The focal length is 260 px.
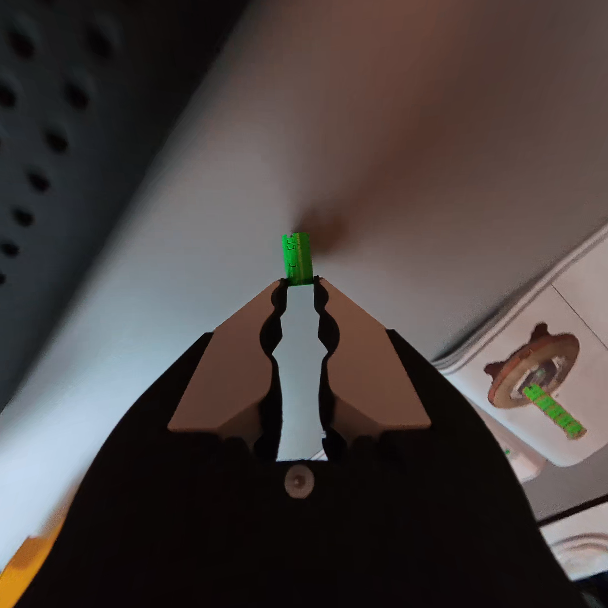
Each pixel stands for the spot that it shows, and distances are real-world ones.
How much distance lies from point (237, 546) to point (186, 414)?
34mm

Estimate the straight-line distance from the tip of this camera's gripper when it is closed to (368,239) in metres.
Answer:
0.048

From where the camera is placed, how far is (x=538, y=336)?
178 millimetres

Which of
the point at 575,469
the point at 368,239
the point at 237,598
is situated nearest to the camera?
the point at 237,598

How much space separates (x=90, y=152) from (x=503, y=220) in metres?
0.218

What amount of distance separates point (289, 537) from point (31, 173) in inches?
6.99

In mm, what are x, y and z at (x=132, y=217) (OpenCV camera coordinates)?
(-99, -50, 148)

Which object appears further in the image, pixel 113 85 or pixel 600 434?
pixel 600 434

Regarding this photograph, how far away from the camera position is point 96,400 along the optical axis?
21.1 centimetres

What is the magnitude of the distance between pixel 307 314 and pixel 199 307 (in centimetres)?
7.4

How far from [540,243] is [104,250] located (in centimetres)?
26.6

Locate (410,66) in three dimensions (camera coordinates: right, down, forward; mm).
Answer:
(50, -111, 119)

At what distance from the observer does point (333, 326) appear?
98mm

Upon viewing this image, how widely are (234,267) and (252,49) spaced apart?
0.106 m

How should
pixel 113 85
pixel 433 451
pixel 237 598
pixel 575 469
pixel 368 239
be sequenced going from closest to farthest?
pixel 237 598
pixel 433 451
pixel 113 85
pixel 368 239
pixel 575 469

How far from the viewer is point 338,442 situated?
225 mm

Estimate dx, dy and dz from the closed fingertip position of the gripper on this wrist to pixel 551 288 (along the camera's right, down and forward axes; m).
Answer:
(0.163, 0.003, 0.013)

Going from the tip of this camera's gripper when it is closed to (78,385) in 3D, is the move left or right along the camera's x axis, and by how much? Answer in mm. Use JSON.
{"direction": "left", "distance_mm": 178}

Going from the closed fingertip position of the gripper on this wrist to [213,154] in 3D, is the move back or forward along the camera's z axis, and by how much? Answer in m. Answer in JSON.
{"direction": "back", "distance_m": 0.019}

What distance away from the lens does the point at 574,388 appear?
0.197 metres

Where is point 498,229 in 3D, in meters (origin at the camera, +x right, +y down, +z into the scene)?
(0.116, -0.044, 0.152)

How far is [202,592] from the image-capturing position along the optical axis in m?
0.038

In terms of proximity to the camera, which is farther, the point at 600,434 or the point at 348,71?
the point at 600,434

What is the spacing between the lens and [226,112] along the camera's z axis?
12.6 centimetres

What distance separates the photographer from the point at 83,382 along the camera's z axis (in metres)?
0.202

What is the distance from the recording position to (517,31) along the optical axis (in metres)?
0.114

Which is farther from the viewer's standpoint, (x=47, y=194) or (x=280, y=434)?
(x=280, y=434)
